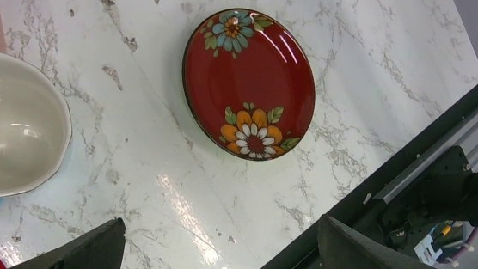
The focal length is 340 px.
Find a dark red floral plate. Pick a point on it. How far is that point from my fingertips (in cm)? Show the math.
Where the fingertips would meet: at (220, 226), depth ≈ 14.9 cm
Dark red floral plate: at (248, 83), depth ≈ 36.1 cm
Ahead = object depth - fingertip depth = 36.1 - 14.9 = 21.2 cm
Right of the fingertips ≈ 2.8 cm
Down from the fingertips ≈ -12.6 cm
Distance = sqrt(ahead^2 + right^2 + down^2) = sqrt(21.2^2 + 2.8^2 + (-12.6)^2) = 24.8 cm
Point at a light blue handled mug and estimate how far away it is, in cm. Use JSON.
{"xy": [8, 125], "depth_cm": 28.2}
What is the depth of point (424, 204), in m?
0.457
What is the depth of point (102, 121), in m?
0.315
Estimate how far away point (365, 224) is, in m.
0.432
